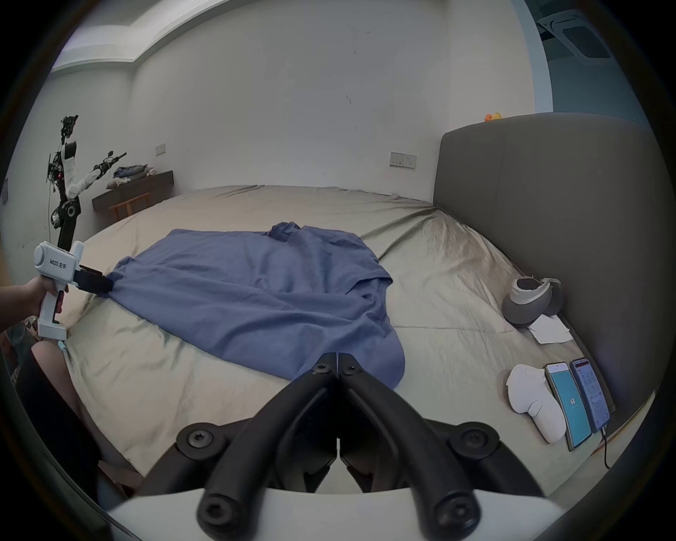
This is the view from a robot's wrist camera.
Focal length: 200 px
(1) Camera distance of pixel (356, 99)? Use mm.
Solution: 977 millimetres or so.
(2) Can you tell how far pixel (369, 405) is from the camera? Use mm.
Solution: It's roughly 63 millimetres from the lens.
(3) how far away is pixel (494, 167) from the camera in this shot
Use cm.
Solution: It's 51.8 centimetres away.
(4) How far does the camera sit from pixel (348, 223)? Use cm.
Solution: 63.9 centimetres from the camera.
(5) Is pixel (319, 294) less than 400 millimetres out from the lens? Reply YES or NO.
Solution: YES.
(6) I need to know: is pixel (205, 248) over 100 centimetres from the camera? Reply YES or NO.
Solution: NO.
